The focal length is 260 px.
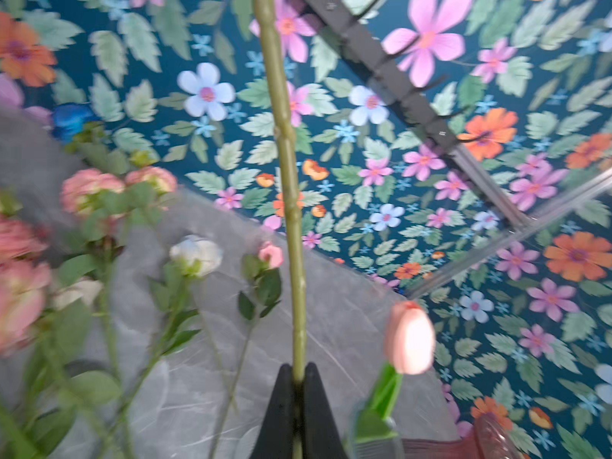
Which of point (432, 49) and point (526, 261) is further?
point (526, 261)

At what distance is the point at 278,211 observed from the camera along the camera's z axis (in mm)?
623

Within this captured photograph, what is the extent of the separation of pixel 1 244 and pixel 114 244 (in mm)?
127

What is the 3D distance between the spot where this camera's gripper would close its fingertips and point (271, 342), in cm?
38.4

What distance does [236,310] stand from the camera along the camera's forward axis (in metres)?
0.440

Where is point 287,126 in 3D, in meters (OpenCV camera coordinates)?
(-0.005, -0.025, 0.067)

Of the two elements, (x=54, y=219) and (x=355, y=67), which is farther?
(x=355, y=67)

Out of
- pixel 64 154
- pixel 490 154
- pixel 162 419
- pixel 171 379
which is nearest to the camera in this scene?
pixel 162 419

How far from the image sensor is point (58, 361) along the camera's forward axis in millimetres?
247

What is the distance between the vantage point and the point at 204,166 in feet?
1.723

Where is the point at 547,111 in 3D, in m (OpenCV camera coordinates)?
(0.489, -0.224, 0.523)

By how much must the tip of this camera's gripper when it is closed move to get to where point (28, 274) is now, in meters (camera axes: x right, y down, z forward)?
(-0.247, -0.014, 0.129)

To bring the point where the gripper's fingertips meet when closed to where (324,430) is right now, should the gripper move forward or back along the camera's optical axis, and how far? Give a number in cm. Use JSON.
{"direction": "back", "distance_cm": 3.1}

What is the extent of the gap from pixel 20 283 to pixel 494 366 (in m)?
0.967

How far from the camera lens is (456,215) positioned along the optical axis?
0.699 meters

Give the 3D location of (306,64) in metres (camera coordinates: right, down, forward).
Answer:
(0.000, -0.256, 0.426)

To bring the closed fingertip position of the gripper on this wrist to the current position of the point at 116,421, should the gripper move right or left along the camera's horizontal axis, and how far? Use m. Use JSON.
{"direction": "left", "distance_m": 0.201}

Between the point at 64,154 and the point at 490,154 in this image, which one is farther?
the point at 490,154

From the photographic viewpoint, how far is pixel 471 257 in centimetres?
81.1

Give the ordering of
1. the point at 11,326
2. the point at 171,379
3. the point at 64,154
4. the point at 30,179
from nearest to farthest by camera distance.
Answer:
the point at 11,326 → the point at 171,379 → the point at 30,179 → the point at 64,154

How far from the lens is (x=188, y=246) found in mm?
393

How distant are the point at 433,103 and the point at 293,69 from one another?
27.2 cm

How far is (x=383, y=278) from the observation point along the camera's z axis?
0.854 meters

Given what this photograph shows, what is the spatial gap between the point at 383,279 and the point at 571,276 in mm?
462

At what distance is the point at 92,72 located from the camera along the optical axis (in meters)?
0.401

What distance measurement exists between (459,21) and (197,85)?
43.1 centimetres

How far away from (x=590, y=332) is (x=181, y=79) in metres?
0.992
